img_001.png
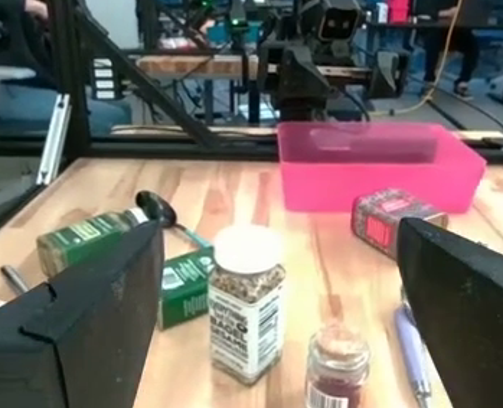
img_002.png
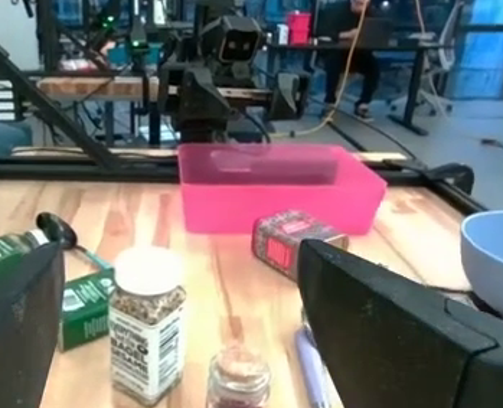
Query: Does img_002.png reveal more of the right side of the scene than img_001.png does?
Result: yes
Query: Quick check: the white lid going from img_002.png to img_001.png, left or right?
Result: right
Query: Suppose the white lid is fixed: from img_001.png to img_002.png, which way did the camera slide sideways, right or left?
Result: right
